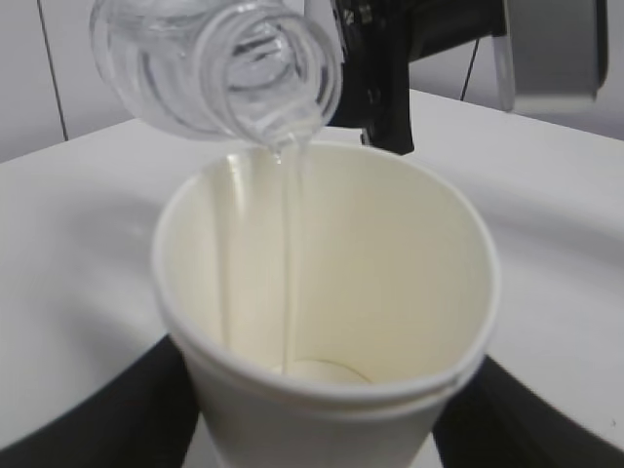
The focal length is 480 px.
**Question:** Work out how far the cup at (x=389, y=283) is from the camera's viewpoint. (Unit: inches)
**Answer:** 5.3 in, roughly.

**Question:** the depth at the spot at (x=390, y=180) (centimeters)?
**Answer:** Looks like 12.4 cm.

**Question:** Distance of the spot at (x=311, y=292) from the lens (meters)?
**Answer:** Estimated at 0.148 m.

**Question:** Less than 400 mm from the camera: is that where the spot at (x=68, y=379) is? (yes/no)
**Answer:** Yes

